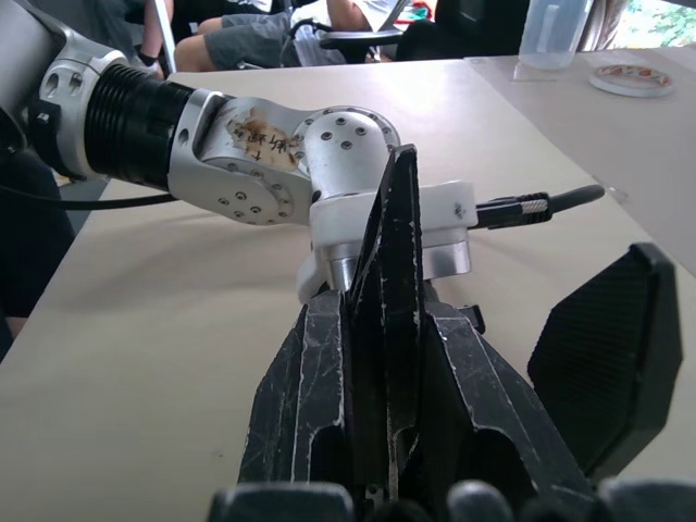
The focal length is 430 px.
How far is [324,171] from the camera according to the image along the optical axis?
0.20 meters

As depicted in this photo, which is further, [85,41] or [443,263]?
[85,41]

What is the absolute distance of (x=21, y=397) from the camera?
0.664 feet

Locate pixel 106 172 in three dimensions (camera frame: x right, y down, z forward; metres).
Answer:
(-0.126, -0.044, 0.220)

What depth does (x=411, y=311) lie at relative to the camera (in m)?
0.08

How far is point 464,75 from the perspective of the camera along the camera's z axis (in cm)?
55.1

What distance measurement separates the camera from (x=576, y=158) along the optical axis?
37.7cm

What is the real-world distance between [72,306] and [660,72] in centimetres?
70.3

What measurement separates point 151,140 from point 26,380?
0.14m

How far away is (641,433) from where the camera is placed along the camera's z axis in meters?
0.09

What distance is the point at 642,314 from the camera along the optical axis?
7.8 cm

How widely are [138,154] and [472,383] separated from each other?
0.660 feet

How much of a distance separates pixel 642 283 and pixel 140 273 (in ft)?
0.87

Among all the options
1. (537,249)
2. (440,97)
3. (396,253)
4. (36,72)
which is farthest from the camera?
(440,97)

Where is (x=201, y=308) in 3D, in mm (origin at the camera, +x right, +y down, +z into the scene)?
(-85, 30, 247)

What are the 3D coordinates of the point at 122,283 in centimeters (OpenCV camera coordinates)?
(-14.0, 1.6, 26.2)

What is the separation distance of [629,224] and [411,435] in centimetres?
29.0

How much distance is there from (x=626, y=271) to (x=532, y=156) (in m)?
0.34

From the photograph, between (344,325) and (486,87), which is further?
(486,87)

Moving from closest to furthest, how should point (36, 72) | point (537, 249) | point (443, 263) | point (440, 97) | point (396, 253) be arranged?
1. point (396, 253)
2. point (443, 263)
3. point (36, 72)
4. point (537, 249)
5. point (440, 97)

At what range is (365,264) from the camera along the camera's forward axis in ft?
0.27

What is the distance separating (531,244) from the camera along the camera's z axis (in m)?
0.28

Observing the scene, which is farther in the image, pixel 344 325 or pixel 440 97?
pixel 440 97
